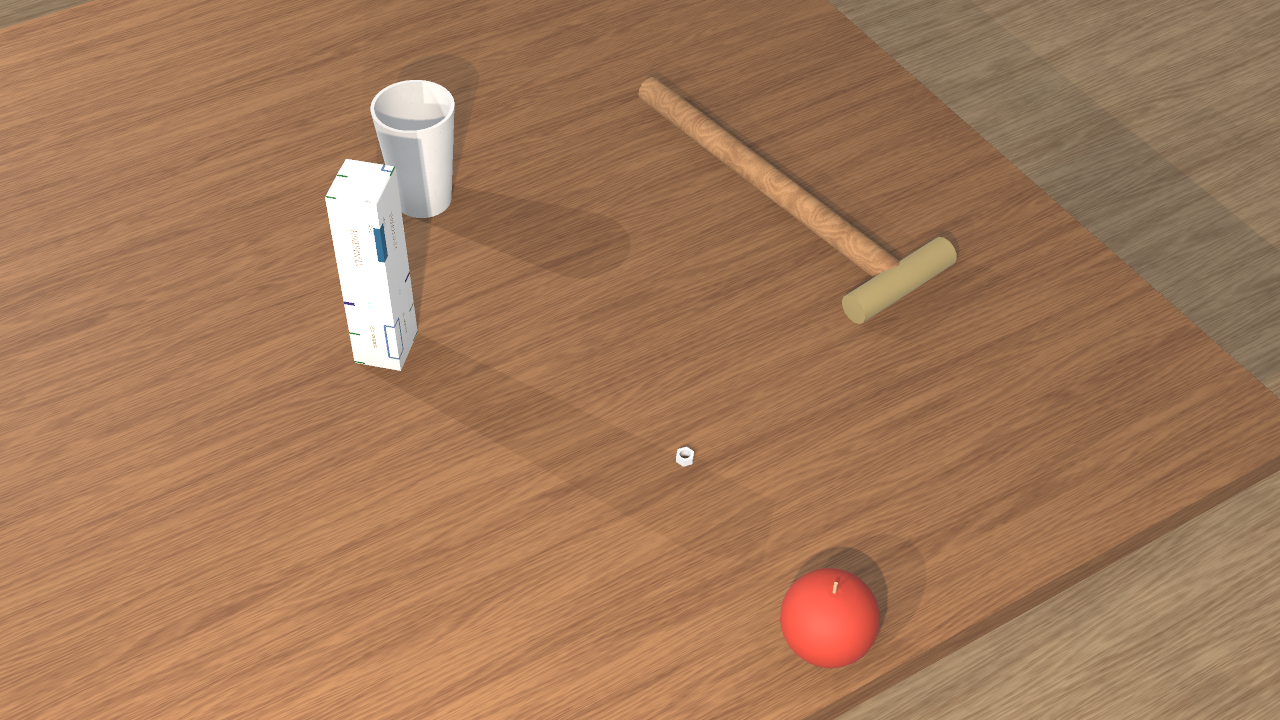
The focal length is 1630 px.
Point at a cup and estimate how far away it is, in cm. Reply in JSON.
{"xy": [417, 148], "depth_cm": 136.8}
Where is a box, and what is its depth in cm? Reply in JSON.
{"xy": [372, 262], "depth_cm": 122.8}
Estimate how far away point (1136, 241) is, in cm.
235.3
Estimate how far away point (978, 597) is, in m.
1.175
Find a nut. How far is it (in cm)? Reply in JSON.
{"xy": [685, 460], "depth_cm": 124.8}
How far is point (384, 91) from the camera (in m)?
1.389
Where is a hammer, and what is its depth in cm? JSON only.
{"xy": [809, 211], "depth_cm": 141.5}
